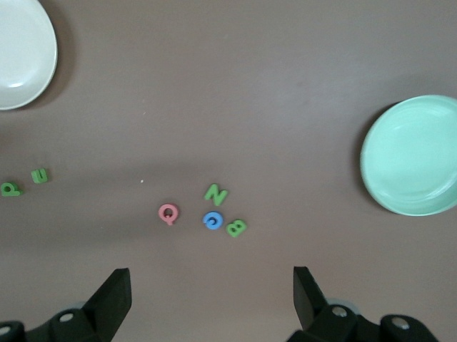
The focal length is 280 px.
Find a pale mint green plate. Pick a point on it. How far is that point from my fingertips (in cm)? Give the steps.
Where the fingertips would meet: at (212, 272), depth ≈ 16.4 cm
Pale mint green plate: at (408, 157), depth ≈ 46.8 cm
Forward = object depth - fingertip depth = 46.8 - 16.4 = 30.4 cm
Right of the fingertips ≈ 31.6 cm
Down from the fingertips ≈ -8.6 cm
Total distance = sqrt(forward^2 + right^2 + down^2) = sqrt(30.4^2 + 31.6^2 + (-8.6)^2) = 44.7 cm
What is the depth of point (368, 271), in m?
0.507
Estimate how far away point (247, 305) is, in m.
0.520
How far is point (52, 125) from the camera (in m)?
0.475
